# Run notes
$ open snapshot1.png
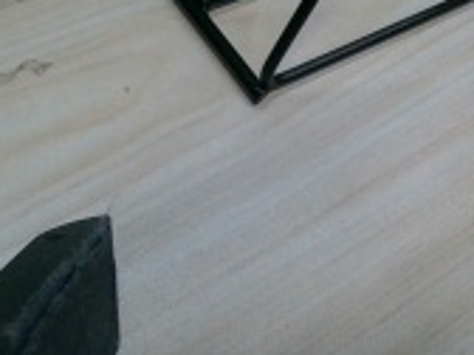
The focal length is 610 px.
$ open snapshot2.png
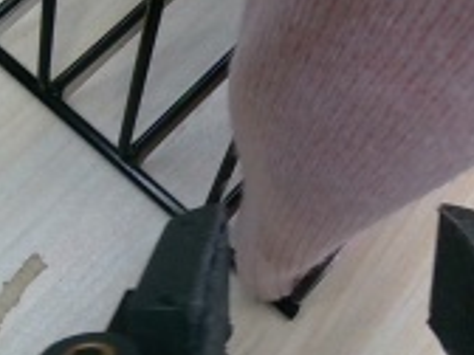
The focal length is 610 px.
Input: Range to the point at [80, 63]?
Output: ~0.191 m.
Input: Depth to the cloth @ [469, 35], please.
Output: ~0.066 m.
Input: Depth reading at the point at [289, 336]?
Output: ~0.166 m.
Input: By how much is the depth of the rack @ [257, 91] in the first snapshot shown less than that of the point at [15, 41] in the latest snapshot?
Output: 0.036 m.
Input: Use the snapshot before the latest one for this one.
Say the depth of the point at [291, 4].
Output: ~0.183 m.
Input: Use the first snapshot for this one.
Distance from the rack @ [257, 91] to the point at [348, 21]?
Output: ~0.041 m.
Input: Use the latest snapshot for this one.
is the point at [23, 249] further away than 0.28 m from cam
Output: No.
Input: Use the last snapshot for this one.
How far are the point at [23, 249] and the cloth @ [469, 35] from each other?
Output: ~0.144 m.
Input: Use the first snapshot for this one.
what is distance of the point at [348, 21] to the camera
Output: ~0.181 m.
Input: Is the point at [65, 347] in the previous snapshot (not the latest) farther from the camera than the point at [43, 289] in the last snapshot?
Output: No.
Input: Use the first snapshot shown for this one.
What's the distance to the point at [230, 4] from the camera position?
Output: ~0.182 m.
